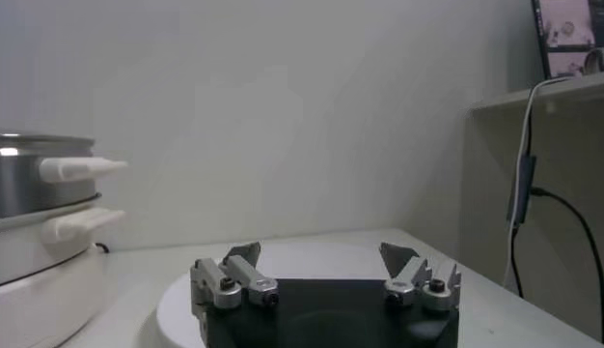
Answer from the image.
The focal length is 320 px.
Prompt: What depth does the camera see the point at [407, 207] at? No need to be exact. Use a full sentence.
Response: Along the camera's viewing axis, the point at [407, 207] is 777 millimeters out.

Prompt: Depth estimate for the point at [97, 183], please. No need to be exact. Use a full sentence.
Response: From the lens, the point at [97, 183] is about 657 millimeters away.

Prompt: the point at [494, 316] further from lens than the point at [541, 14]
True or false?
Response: False.

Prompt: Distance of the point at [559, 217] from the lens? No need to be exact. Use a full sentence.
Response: The camera is separated from the point at [559, 217] by 820 millimeters.

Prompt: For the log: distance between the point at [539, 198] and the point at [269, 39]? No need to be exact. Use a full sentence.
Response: The estimated distance from the point at [269, 39] to the point at [539, 198] is 790 millimeters.

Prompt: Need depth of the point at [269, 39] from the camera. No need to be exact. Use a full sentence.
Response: The estimated depth of the point at [269, 39] from the camera is 683 millimeters.

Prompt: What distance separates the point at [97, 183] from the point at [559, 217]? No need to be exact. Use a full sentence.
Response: Between the point at [97, 183] and the point at [559, 217], the distance is 1122 millimeters.

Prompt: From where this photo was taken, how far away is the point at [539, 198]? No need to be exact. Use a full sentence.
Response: The image puts the point at [539, 198] at a depth of 812 millimeters.

